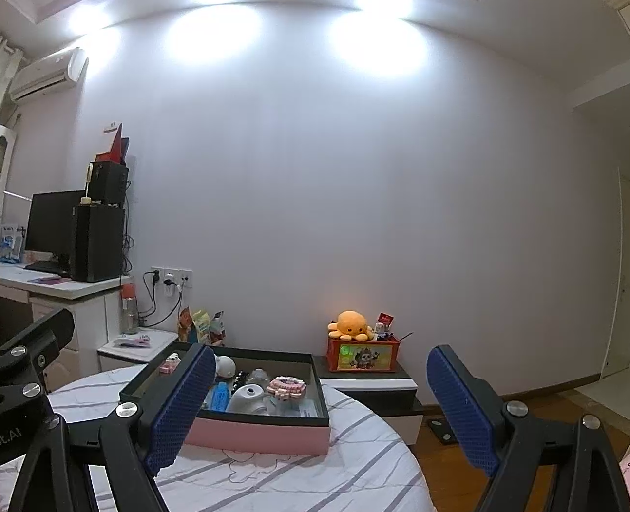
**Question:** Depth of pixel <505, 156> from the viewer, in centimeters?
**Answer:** 159.4

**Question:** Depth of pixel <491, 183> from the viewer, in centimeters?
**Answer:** 159.0

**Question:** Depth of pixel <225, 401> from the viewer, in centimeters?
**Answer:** 41.1

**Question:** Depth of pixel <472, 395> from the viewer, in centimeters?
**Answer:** 7.7

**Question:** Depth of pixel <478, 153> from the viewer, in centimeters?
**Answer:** 158.0

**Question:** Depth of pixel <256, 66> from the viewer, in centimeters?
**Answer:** 146.1

